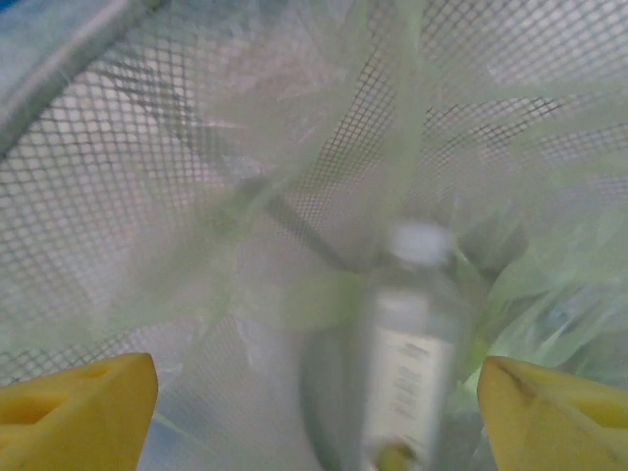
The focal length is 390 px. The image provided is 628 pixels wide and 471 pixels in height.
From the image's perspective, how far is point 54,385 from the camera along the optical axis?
0.073m

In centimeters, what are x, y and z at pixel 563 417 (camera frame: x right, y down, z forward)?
(4.2, 3.1, 6.4)

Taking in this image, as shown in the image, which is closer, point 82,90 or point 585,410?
point 585,410

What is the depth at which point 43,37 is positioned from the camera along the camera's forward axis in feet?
0.303

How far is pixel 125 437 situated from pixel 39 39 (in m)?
0.095

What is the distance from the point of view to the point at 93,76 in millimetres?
99

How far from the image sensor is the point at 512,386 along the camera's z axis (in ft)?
0.261

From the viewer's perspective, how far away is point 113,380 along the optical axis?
0.250 ft

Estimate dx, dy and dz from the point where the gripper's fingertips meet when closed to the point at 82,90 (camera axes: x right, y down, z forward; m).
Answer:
(-0.061, -0.071, 0.005)

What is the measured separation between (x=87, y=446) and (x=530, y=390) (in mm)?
83

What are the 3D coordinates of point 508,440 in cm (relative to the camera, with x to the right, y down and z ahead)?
(4.2, 4.4, 8.1)

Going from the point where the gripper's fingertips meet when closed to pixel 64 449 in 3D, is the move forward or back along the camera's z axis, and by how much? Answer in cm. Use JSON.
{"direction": "back", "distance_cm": 3.2}

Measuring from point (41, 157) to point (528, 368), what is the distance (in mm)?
130

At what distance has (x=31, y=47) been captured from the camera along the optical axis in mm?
93

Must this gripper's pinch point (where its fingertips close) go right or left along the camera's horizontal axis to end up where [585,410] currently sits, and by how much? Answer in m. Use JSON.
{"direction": "right", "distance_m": 0.049}

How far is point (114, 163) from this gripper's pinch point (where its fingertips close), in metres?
0.087

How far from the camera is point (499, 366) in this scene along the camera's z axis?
8.5cm

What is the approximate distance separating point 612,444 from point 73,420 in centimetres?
8.5

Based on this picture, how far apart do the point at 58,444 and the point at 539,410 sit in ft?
0.272

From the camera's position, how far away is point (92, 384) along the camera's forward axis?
74 mm

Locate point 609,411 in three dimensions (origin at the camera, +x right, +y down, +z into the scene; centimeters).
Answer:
(5.5, 3.3, 7.1)

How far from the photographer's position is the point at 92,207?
0.117 metres

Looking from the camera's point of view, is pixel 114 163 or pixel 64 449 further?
pixel 114 163
